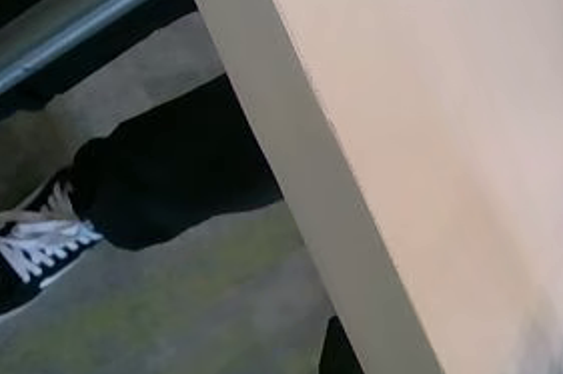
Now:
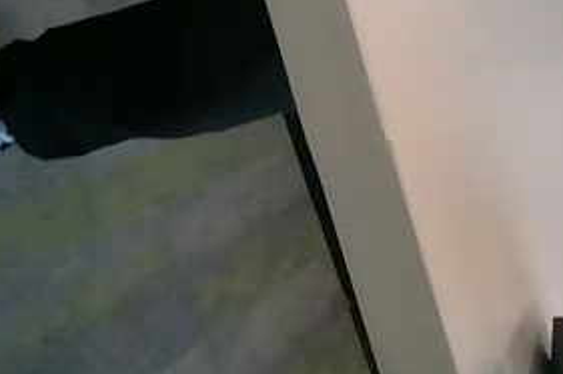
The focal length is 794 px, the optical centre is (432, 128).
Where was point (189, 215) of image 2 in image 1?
[267, 292]
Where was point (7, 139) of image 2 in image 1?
[94, 236]
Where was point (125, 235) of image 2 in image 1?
[209, 319]
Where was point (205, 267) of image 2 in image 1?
[288, 343]
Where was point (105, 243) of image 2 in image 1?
[191, 329]
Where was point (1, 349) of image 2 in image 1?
out of view
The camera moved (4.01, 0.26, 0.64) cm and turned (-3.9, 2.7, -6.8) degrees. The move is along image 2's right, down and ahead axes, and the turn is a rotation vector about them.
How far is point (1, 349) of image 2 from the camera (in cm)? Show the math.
Same point in image 1: out of view, so can't triangulate
Depth by eye ~ 93.9 cm
